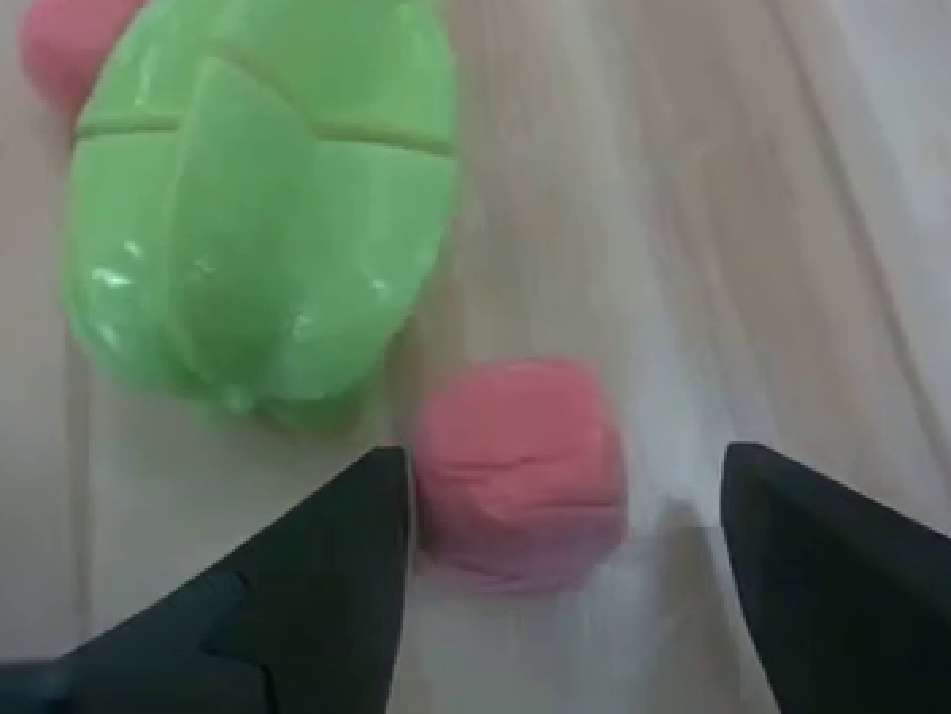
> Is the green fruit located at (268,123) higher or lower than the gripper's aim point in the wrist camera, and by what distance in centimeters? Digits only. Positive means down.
-4.3
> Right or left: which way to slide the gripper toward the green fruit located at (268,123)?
left
